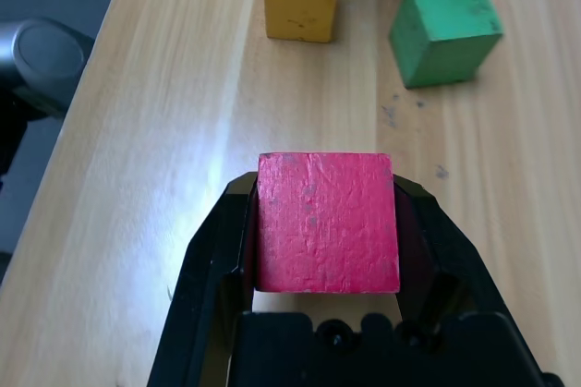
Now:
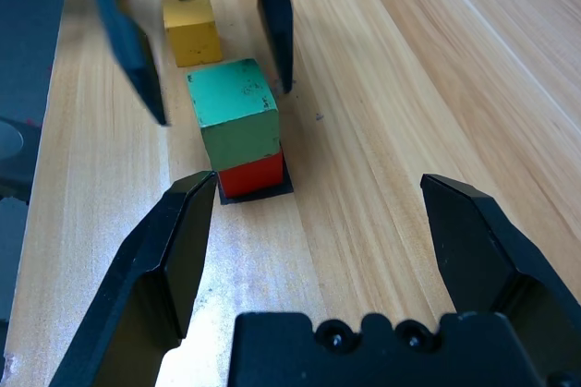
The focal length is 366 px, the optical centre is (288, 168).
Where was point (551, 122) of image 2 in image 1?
out of view
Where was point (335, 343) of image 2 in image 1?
on the gripper
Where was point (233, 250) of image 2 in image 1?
hidden
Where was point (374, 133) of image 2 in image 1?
[517, 226]
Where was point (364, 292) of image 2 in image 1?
out of view
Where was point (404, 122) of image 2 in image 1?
[568, 222]
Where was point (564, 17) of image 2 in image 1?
out of view
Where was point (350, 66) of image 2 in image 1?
[509, 102]
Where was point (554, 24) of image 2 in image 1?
out of view
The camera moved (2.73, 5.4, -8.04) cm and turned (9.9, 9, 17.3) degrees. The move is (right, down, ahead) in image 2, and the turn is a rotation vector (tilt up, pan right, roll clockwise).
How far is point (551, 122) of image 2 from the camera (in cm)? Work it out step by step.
In image 1: out of view, so can't triangulate
Depth by eye: about 27.0 cm
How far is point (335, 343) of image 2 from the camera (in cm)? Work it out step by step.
In image 1: it moves with the camera, so can't triangulate
Depth by eye: about 6.1 cm
